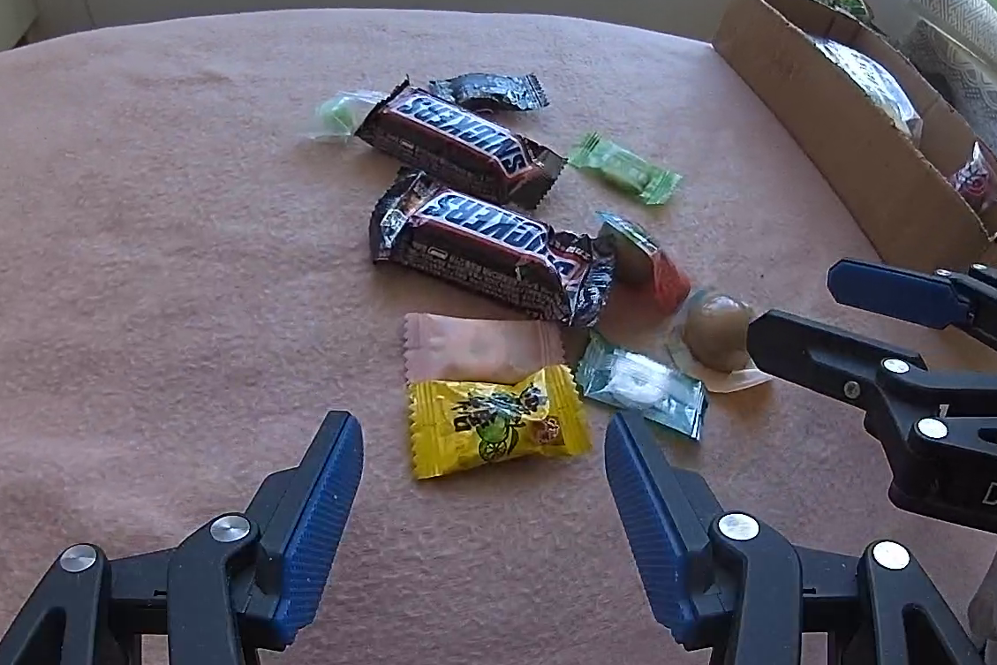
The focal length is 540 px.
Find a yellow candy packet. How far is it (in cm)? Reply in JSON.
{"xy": [462, 422], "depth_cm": 14.0}
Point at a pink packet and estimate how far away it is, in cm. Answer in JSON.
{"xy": [442, 347], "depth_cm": 15.9}
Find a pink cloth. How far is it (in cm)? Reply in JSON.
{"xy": [85, 290], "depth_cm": 14.4}
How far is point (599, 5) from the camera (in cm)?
71.6
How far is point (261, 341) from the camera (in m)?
0.150
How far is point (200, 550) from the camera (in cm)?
6.8
